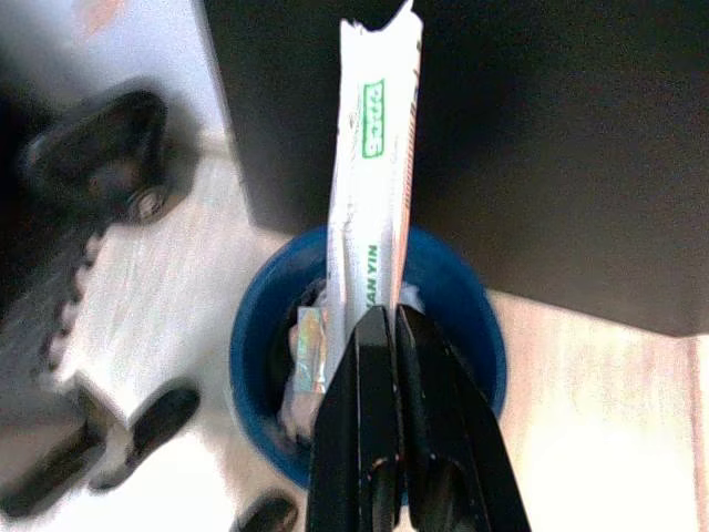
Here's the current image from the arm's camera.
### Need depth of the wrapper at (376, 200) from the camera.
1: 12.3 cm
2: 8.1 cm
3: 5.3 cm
1

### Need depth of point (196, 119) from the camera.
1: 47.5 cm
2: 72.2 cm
2

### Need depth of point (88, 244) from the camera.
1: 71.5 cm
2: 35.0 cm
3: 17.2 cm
1

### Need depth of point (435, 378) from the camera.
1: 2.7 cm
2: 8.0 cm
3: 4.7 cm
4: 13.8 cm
2

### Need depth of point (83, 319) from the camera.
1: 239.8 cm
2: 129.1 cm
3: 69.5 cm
3

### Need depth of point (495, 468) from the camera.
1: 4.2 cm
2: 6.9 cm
2

